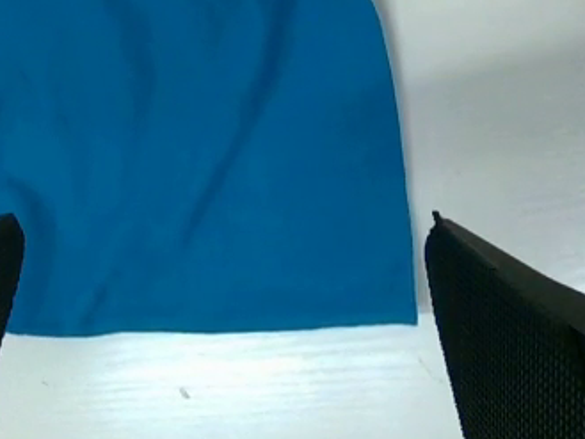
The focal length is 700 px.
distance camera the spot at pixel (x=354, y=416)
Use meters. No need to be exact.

~0.29 m

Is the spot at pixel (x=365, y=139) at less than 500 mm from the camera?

Yes

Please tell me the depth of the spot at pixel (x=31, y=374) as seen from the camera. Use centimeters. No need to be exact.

~32 cm

